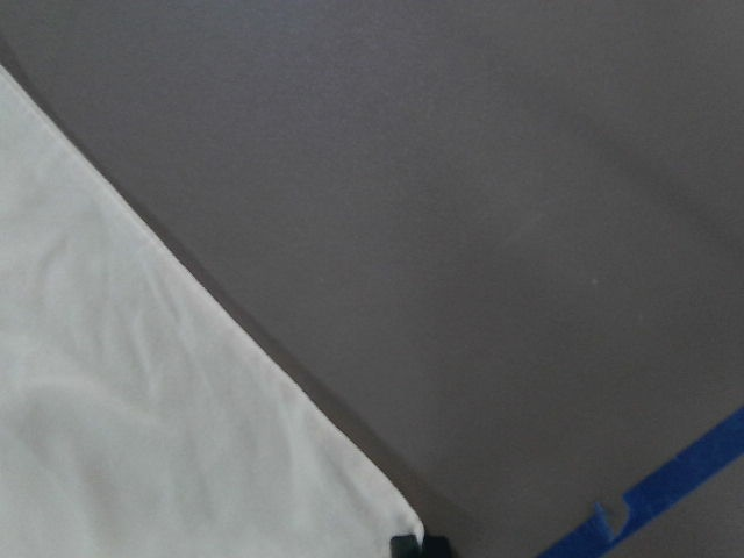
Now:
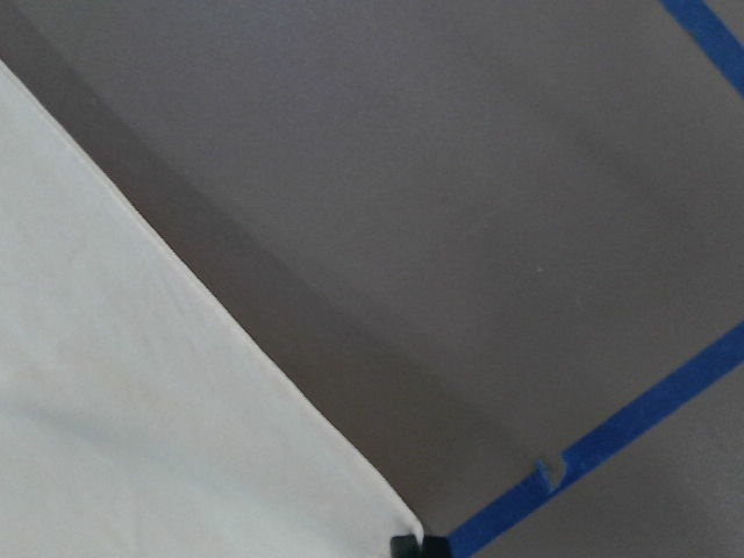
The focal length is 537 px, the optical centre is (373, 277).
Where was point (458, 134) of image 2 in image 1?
[500, 128]
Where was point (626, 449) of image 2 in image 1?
[698, 489]
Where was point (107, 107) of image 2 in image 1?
[103, 98]
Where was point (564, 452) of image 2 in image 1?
[626, 494]
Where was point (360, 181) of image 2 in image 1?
[389, 181]
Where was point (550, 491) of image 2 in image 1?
[611, 539]
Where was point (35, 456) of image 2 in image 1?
[10, 494]
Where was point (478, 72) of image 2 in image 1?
[522, 59]
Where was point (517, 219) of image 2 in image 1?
[569, 223]
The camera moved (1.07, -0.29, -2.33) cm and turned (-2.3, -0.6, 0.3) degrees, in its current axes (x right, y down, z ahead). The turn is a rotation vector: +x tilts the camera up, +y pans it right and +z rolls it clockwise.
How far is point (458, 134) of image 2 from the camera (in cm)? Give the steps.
In image 1: (500, 128)
Lens distortion: small
Without the rotation = (500, 128) rotated by (2.3, 0.6, -0.3) degrees = (507, 103)
Parallax in x = 507 − 458 = 49 px
Pixels from centre = 507 − 373 = 134 px
Depth = (focal length × move right − pixels from centre × move ahead) / parallax = (537 × 1.07 − 134 × (-2.33)) / 49 = (574.59 − (-312.22)) / 49 = 886.81 / 49 = 18.1 cm
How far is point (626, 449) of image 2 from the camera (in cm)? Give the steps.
In image 1: (698, 489)
Lens distortion: small
Without the rotation = (698, 489) rotated by (2.3, 0.6, -0.3) degrees = (702, 464)
Parallax in x = 702 − 626 = 76 px
Pixels from centre = 702 − 373 = 329 px
Depth = (focal length × move right − pixels from centre × move ahead) / parallax = (537 × 1.07 − 329 × (-2.33)) / 76 = (574.59 − (-766.57)) / 76 = 1341.16 / 76 = 17.6 cm
